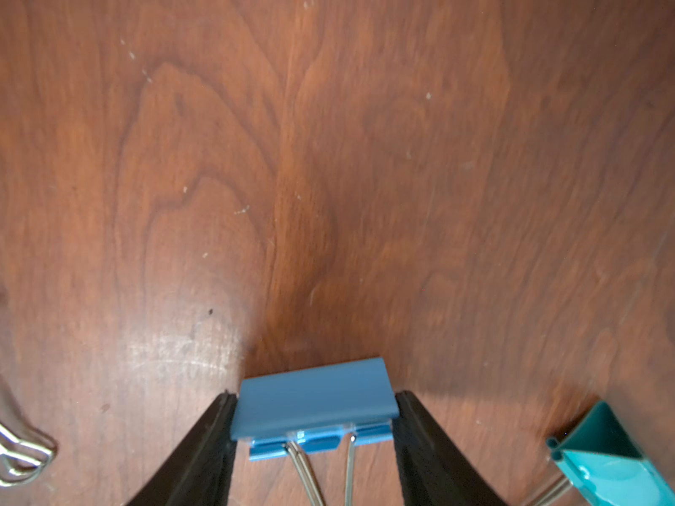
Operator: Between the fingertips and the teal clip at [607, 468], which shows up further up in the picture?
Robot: the fingertips
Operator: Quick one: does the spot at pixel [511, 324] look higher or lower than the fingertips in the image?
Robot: higher
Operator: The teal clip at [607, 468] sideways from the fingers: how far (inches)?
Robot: right 3.8in
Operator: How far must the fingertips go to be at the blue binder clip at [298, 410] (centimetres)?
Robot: 1.3cm
